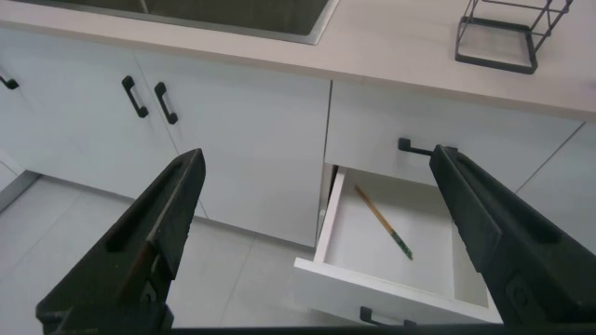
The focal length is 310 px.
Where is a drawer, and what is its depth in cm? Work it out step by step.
Position in the image: (509, 140)
Edge pixels: (328, 122), (545, 160)
Apparent size = sqrt((545 - 328)^2 + (160 - 122)^2) = 220 px
Real size: about 37.6 cm
Depth = focal length * real size / apparent size = 310 * 37.6 / 220 = 53.0 cm
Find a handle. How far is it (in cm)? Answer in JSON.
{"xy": [160, 87], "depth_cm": 61.1}
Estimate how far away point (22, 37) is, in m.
0.63
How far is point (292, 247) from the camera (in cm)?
111.8
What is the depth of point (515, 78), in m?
0.48
